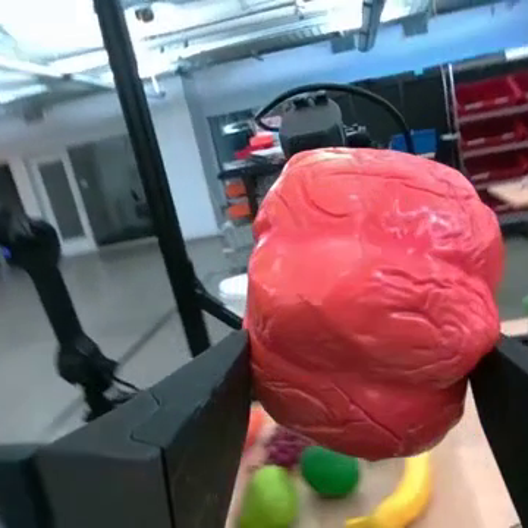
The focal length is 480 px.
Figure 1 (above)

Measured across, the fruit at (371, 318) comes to 4.9 cm.
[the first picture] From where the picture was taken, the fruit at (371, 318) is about 8.3 cm away.
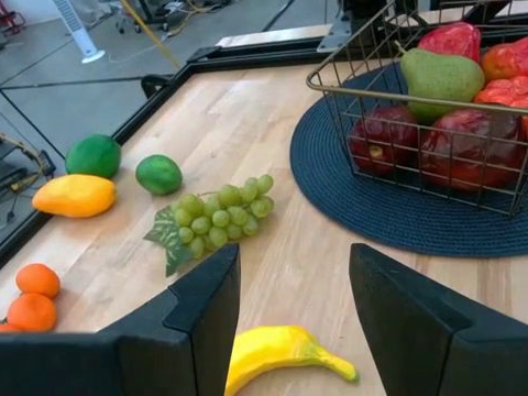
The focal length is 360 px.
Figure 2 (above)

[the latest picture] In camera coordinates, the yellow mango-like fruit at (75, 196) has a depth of 46.3 cm.
